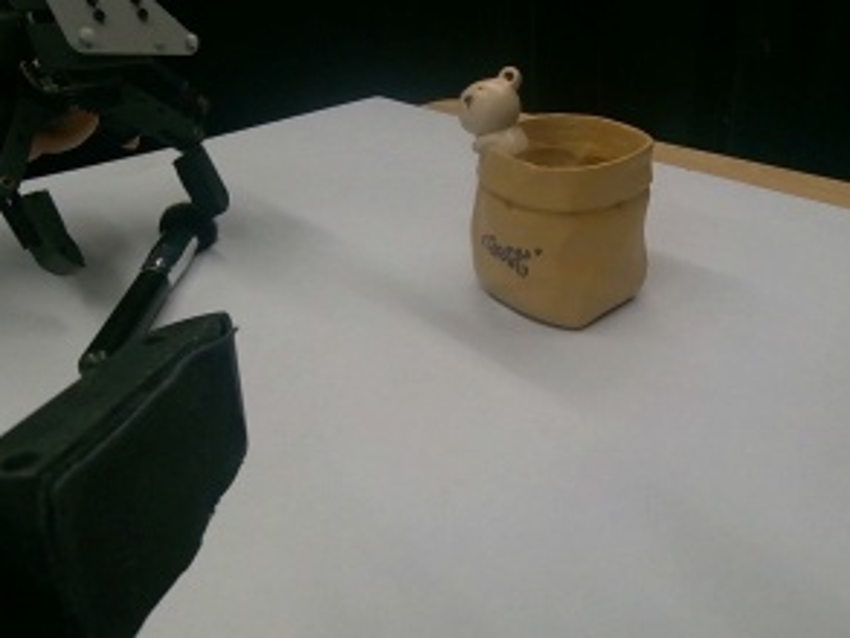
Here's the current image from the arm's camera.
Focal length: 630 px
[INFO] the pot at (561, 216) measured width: 8 centimetres
